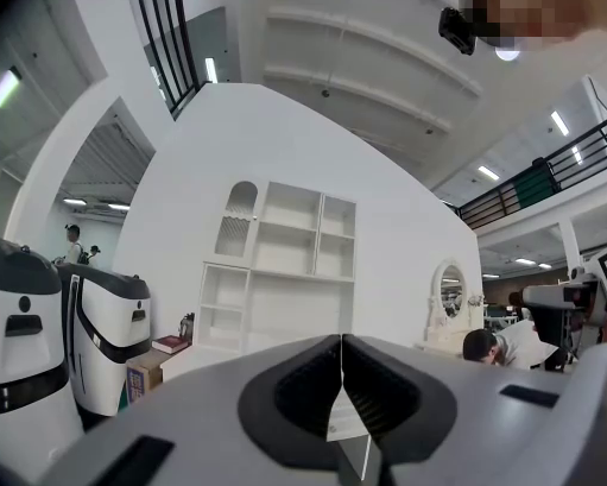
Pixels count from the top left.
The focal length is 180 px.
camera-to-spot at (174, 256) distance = 1.39 metres.
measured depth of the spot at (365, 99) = 3.97 metres.
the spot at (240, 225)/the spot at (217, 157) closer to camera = The spot at (240, 225).
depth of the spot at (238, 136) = 1.75 metres.
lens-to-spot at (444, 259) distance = 1.60 metres.
